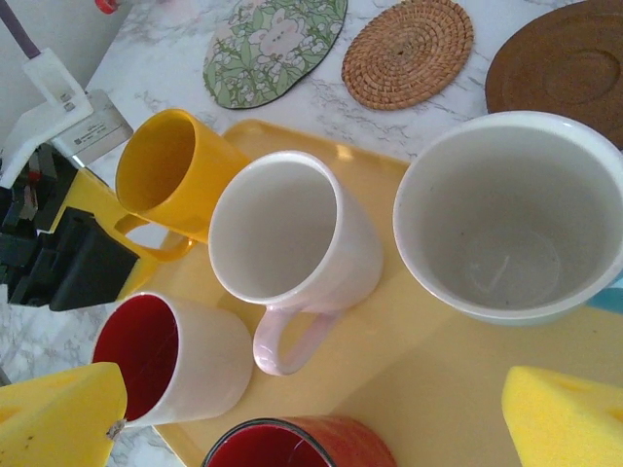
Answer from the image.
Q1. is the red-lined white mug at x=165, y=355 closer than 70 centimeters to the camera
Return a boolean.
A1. True

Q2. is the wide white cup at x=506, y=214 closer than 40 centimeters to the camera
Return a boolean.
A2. True

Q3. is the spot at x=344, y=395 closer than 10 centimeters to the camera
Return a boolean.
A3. False

